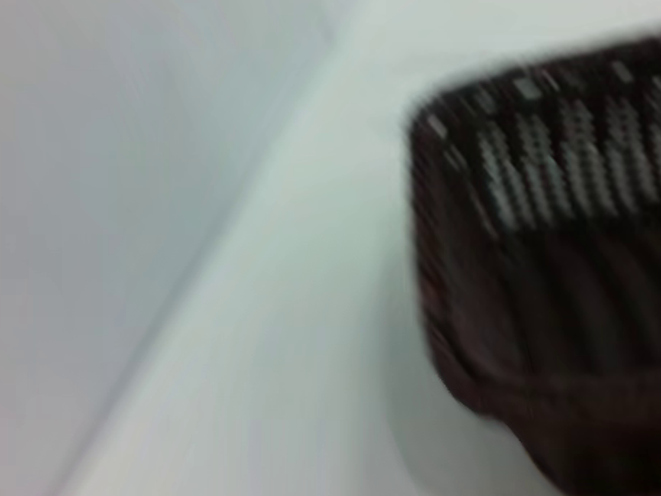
Estimate the distance from the camera to point <587, 359>. Use centimeters. A rough figure will do. Spell it out.

forty-three centimetres

Is point <292, 172> more remote from the camera than point <45, 394>? Answer yes or no.

yes

Not the pixel distance, the real one: how far is point <203, 164> from point <45, 394>? Use centimeters. A rough figure will do. Spell it out.

seventeen centimetres

